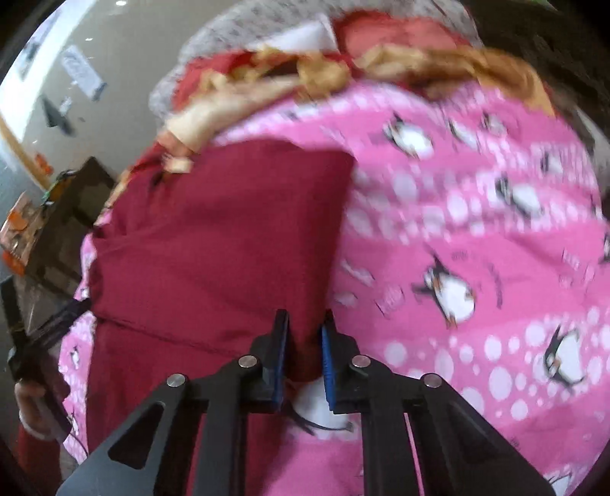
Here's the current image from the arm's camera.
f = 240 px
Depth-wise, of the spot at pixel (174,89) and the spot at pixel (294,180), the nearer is the spot at pixel (294,180).
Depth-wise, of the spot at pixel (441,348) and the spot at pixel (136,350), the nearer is the spot at pixel (441,348).
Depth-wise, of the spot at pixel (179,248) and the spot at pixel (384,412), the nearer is the spot at pixel (384,412).
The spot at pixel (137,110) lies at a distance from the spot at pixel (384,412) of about one hundred sixty-two centimetres.
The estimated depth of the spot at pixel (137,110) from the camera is ninety-one centimetres.
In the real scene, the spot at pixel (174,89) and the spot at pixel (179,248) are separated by eighty-eight centimetres, point to point.
